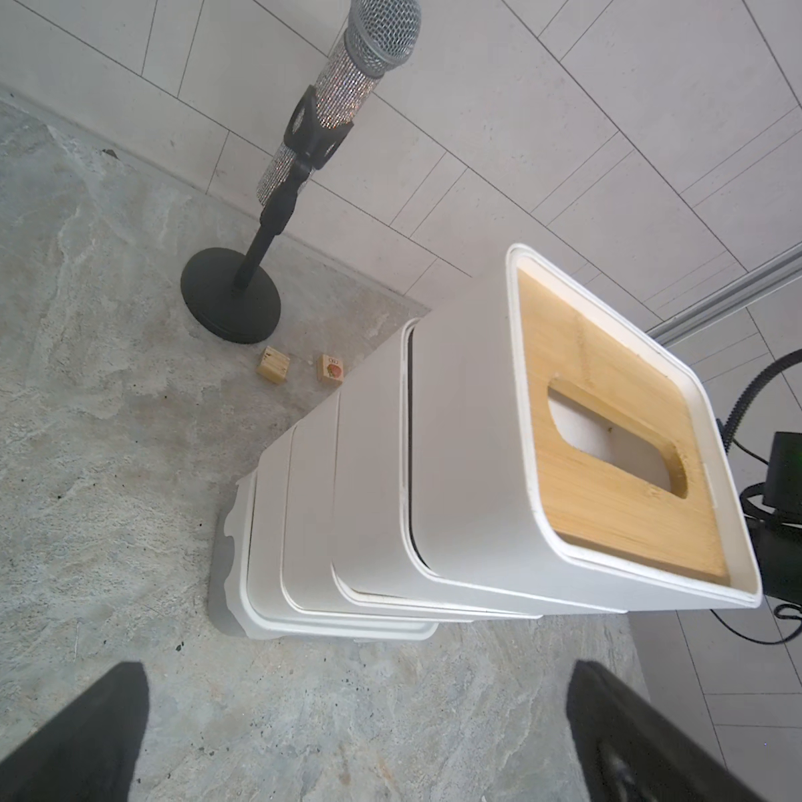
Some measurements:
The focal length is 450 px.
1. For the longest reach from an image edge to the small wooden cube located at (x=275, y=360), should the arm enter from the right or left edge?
Right.
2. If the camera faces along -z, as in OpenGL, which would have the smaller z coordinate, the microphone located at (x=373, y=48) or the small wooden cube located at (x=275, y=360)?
The small wooden cube.
